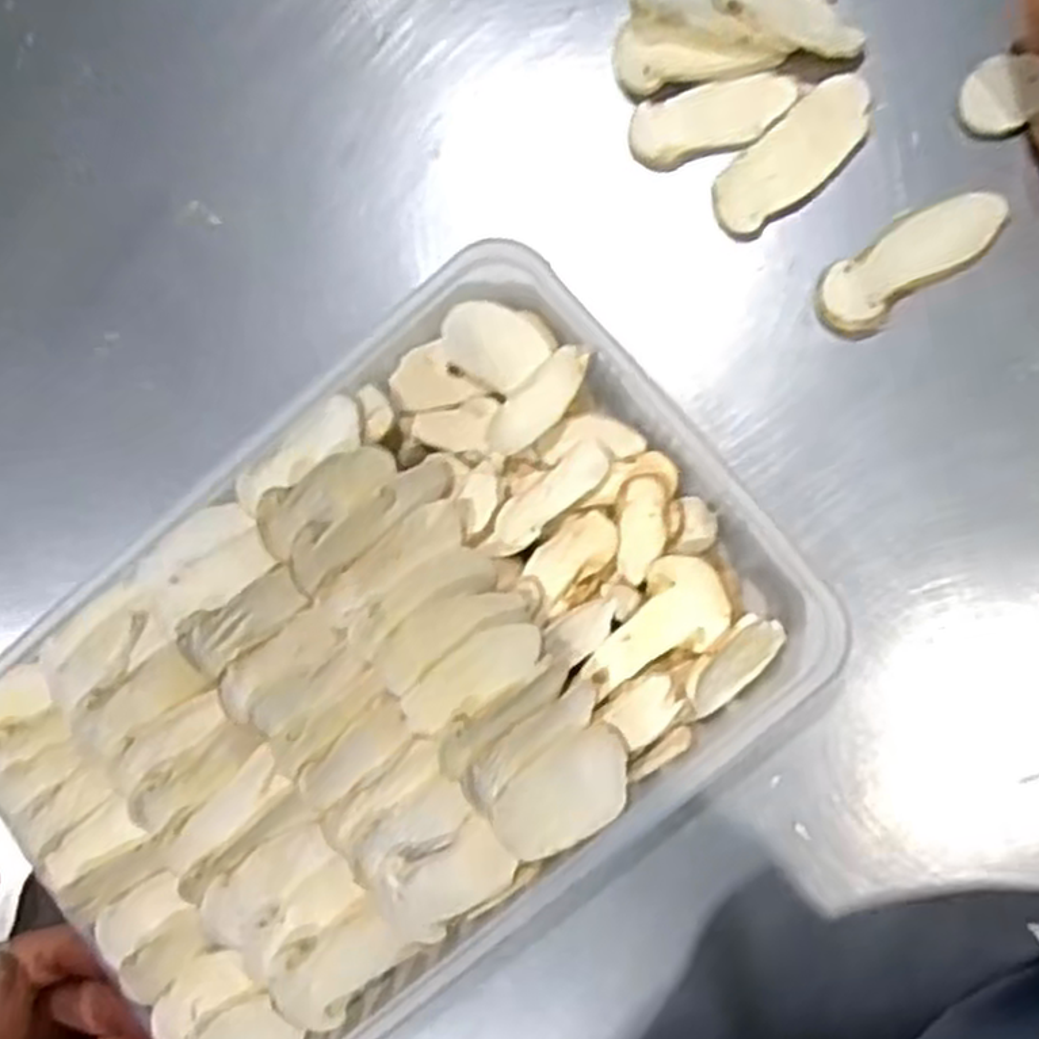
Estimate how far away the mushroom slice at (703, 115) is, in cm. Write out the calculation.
Edge pixels: (629, 145), (798, 93)
True size ≈ 5.3 cm
Size in the image = √((798 - 629)² + (145 - 93)²) = 177 px
Focal length ≈ 990 px
Depth = focal length × true size / size in the image = 990 × 5.3 / 177 = 29.6 cm
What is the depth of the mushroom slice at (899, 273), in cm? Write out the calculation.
Edge pixels: (821, 323), (1001, 195)
True size ≈ 6.4 cm
Size in the image = √((1001 - 821)² + (323 - 195)²) = 221 px
Depth = focal length × true size / size in the image = 990 × 6.4 / 221 = 28.7 cm
